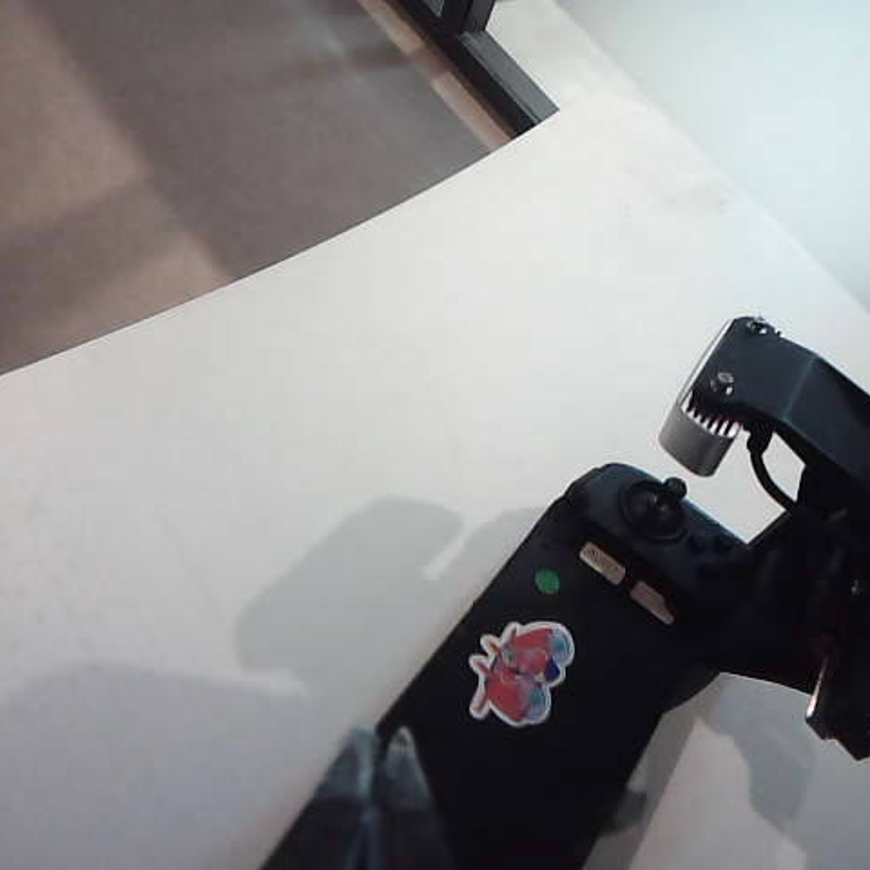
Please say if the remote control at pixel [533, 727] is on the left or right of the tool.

Right.

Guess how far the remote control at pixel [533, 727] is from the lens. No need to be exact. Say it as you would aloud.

Twelve inches.

